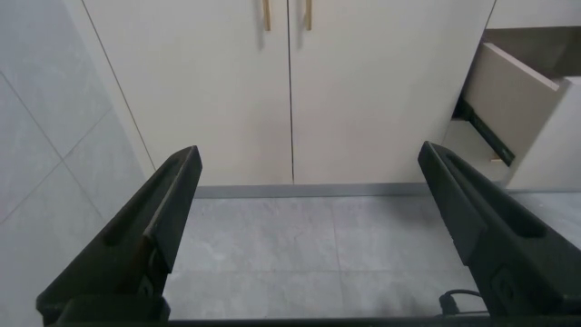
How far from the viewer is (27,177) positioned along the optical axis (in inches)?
19.00

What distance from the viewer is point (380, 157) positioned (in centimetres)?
84.0

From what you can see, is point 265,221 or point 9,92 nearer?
point 9,92

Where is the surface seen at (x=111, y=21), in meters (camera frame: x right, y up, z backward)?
(-0.358, 0.294, -0.585)

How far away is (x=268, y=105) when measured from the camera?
724 mm

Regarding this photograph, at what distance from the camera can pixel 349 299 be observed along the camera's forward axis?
75.4 centimetres

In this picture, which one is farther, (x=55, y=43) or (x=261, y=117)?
(x=261, y=117)

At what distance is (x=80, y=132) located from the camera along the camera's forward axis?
23.73 inches

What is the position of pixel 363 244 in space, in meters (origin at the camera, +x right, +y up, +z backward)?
(0.217, -0.225, -0.870)

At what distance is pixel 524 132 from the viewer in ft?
1.728

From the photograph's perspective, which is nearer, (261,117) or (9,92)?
(9,92)

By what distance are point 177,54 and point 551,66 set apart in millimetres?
858

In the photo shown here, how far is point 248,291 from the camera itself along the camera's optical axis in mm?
777

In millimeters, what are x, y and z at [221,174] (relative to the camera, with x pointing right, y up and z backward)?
(-203, -20, -874)

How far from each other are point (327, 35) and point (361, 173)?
0.418 meters

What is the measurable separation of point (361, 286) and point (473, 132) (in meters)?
0.505

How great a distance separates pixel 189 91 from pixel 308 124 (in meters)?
0.300

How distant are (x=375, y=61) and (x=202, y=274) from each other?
0.698 metres

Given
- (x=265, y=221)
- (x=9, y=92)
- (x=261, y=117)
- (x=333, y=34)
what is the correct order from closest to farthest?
(x=9, y=92)
(x=333, y=34)
(x=261, y=117)
(x=265, y=221)

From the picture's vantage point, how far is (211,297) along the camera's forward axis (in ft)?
2.505

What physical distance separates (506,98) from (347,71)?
1.042 ft

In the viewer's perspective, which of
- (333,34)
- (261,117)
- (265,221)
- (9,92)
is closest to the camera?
(9,92)

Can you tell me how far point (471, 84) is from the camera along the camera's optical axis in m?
0.674
